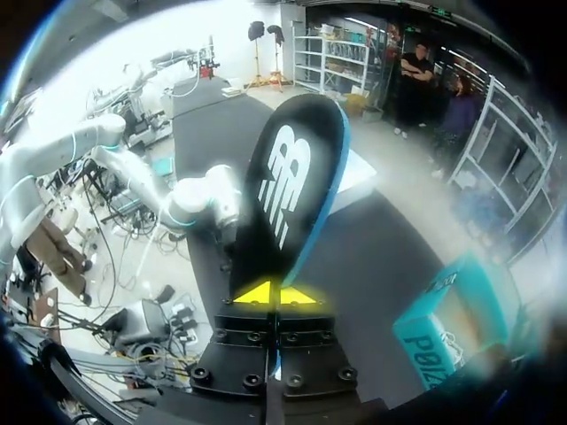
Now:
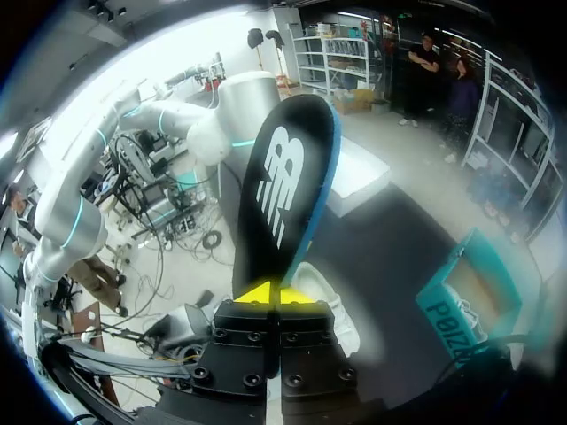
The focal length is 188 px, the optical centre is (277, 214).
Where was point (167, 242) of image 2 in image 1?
[134, 230]
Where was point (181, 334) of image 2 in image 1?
[137, 330]
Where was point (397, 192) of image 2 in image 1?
[381, 200]
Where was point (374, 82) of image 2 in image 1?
[369, 89]
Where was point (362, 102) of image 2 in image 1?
[354, 107]
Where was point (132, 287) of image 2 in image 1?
[97, 274]
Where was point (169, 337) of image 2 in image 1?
[126, 333]
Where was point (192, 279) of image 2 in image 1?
[155, 272]
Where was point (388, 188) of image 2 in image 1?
[372, 195]
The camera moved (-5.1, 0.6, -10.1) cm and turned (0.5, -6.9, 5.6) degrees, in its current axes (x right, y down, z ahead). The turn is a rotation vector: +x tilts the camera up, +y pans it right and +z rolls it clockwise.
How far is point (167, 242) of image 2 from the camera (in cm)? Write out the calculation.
In image 1: (134, 230)
Lens distortion: too large to triangulate
Estimated depth ≈ 171.0 cm
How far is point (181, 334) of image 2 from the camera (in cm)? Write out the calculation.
In image 1: (137, 330)
Lens distortion: too large to triangulate
Estimated depth ≈ 84.5 cm
